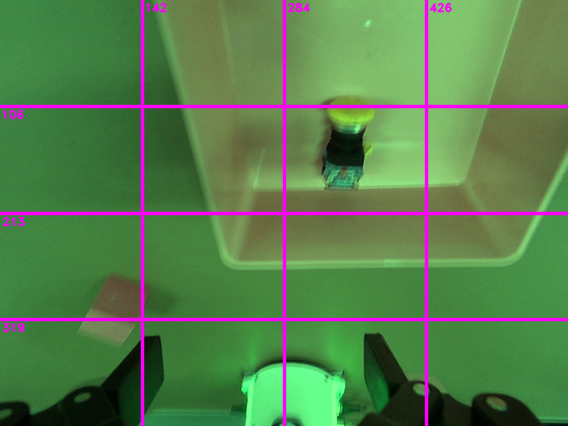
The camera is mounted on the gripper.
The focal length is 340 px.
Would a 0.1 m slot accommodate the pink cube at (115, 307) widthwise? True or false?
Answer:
true
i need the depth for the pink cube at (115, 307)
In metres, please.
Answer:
around 0.450 m
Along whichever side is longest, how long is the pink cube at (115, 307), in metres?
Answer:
around 0.086 m
